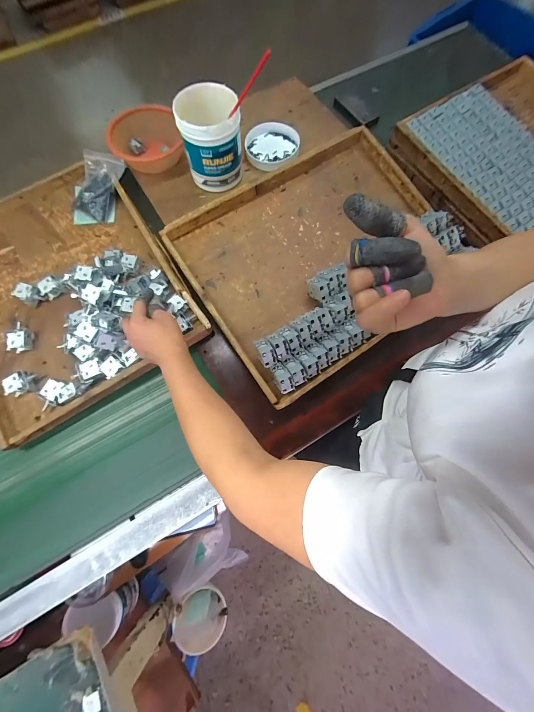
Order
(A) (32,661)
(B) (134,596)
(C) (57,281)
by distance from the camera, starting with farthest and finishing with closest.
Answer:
(B) (134,596)
(C) (57,281)
(A) (32,661)

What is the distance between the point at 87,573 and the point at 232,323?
460 millimetres

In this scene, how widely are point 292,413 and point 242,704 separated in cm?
106.3

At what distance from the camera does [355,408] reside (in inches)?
20.36

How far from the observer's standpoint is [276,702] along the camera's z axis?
90.7cm

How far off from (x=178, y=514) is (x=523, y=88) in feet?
3.751

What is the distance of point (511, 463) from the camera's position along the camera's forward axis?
0.156m

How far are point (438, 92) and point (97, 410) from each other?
123.5cm

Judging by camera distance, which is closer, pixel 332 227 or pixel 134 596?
pixel 332 227

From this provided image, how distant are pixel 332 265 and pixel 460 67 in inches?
32.22

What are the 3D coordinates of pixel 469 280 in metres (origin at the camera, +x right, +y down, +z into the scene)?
(0.191, -0.071, 0.268)

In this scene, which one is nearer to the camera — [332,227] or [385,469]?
[385,469]

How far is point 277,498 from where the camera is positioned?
0.826 feet

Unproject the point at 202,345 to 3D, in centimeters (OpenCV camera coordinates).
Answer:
(-12.5, -2.1, 55.5)

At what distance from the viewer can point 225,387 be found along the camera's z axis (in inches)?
20.42

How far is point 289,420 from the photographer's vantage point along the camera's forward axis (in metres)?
0.514

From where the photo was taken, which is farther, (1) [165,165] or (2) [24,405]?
(1) [165,165]

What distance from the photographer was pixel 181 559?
0.715 m

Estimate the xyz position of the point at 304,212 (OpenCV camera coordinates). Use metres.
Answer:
(0.078, -0.299, 0.592)

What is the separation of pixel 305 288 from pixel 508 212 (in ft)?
1.375

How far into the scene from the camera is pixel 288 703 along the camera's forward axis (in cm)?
90.7

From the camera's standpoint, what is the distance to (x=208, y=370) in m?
0.535

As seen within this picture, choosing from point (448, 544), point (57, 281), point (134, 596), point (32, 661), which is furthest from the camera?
point (134, 596)
